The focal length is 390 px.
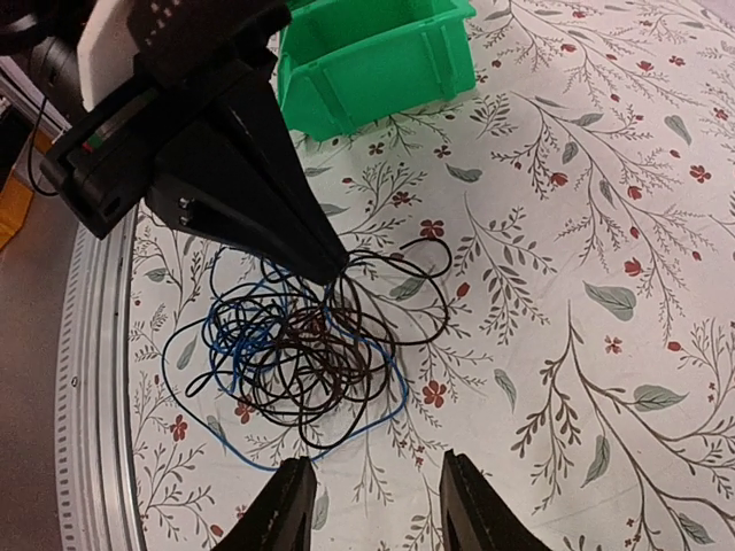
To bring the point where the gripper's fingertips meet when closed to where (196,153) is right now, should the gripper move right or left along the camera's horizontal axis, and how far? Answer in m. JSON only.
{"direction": "left", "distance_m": 0.054}

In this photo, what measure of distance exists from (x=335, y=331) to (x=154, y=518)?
0.657 feet

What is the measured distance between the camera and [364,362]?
22.5 cm

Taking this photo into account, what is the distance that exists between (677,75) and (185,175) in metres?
0.377

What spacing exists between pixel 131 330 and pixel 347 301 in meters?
0.213

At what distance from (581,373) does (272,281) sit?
208 mm

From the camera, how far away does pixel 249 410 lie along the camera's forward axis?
23.5 cm

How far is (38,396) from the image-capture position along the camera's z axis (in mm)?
321

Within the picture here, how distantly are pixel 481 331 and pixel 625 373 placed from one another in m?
0.085

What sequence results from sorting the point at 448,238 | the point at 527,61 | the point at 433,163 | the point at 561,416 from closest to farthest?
the point at 561,416, the point at 448,238, the point at 433,163, the point at 527,61

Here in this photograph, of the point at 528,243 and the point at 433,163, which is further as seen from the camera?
the point at 433,163

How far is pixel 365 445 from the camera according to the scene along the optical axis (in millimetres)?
202

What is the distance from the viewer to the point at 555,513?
0.153 m

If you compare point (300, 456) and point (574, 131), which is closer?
point (300, 456)

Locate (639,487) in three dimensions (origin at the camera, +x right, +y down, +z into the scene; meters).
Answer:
(0.135, 0.107, 0.143)

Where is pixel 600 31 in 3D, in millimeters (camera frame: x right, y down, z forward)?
(227, -237, 287)

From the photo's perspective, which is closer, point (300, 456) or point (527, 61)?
point (300, 456)

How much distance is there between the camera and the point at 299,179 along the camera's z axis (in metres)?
0.134

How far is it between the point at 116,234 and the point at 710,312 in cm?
54.0

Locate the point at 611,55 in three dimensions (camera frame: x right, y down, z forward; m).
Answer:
(0.219, -0.196, 0.269)

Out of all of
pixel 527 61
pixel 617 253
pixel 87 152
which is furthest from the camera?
pixel 527 61

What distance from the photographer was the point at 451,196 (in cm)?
25.6

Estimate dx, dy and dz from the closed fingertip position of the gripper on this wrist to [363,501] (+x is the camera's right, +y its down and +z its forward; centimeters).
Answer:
(-0.4, 7.2, 9.5)

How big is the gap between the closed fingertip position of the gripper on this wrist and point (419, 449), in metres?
0.110

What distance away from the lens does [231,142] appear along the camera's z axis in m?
0.125

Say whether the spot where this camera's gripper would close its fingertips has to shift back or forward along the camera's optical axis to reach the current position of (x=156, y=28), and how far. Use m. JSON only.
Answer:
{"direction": "back", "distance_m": 0.032}

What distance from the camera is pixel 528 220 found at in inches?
9.05
